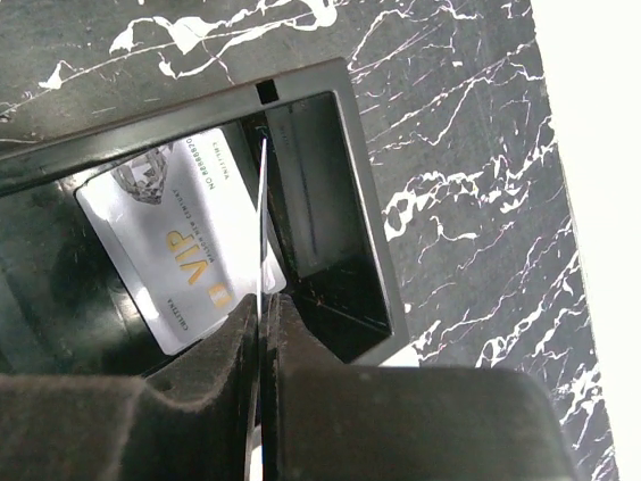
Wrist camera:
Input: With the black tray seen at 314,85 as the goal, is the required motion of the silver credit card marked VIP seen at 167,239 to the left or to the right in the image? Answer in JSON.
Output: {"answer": "right"}
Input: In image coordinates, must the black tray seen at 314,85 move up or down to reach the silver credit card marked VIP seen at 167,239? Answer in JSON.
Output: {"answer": "down"}
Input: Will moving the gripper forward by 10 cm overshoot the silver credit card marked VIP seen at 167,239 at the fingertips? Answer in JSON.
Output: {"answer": true}
